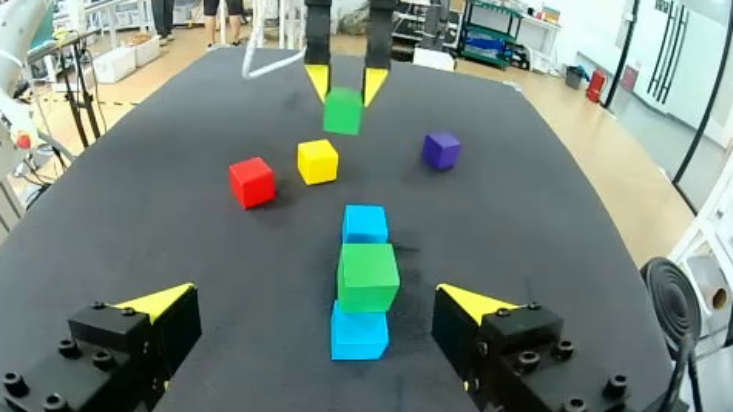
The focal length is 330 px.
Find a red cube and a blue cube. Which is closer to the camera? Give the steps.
Red cube: at (253, 185), depth ~ 27.5 cm
Blue cube: at (364, 226), depth ~ 23.7 cm
Depths: 23.7 < 27.5
Answer: blue cube
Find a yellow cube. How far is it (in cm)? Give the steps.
Location: (315, 156)
Endpoints: (317, 141), (317, 182)
Size in pixels = 182 - 141 = 41 px
Real size ~ 4.0 cm
Depth = focal length * real size / size in pixels = 330 * 4.0 / 41 = 32.2 cm
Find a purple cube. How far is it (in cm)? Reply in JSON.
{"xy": [443, 147], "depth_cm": 33.6}
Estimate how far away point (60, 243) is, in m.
0.221
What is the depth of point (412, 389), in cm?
16.5
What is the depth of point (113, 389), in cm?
4.6
